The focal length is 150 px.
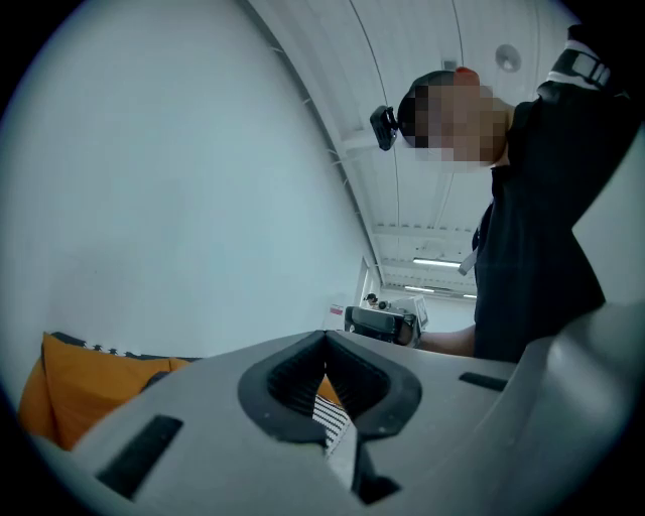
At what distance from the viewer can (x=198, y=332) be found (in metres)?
0.578

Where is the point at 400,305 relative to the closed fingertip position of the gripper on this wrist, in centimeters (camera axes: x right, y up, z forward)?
(16.0, -5.6, 19.0)

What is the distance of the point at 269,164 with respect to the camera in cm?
91.2

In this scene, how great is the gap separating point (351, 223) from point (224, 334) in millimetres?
2197

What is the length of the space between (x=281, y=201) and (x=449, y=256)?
162.05 inches

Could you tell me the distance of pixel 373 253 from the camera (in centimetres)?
429.5

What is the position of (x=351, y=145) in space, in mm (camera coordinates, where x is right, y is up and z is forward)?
(294, 1148, 1368)

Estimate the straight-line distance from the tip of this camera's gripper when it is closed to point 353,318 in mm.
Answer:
138

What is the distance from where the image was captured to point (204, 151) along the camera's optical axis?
21.19 inches

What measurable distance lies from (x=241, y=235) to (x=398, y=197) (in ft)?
7.275

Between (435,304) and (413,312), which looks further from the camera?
(435,304)

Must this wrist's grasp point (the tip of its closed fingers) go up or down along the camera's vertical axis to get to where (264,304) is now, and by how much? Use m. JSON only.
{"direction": "down", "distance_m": 0.284}

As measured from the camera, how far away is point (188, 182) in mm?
513

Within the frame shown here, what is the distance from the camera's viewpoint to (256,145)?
79.4 centimetres

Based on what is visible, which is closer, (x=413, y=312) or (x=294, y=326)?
(x=413, y=312)

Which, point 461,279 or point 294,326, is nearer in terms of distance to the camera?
point 294,326

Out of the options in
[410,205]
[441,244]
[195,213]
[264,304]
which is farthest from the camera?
[441,244]

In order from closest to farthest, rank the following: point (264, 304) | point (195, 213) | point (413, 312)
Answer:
point (413, 312), point (195, 213), point (264, 304)

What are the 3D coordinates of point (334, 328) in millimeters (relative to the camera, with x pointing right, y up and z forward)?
(125, -823, 1624)

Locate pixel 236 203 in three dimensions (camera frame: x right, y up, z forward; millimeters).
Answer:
(-477, 290, 748)

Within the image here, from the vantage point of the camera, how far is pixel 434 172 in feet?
4.919

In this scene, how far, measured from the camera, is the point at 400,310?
29.3cm

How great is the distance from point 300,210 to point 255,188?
473 millimetres

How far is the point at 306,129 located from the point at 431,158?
1.414 metres

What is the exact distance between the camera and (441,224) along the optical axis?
2308 mm

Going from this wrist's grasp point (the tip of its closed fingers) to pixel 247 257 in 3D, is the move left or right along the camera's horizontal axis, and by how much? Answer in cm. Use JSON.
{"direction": "left", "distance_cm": 45.5}

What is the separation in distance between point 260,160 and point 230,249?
0.594 meters
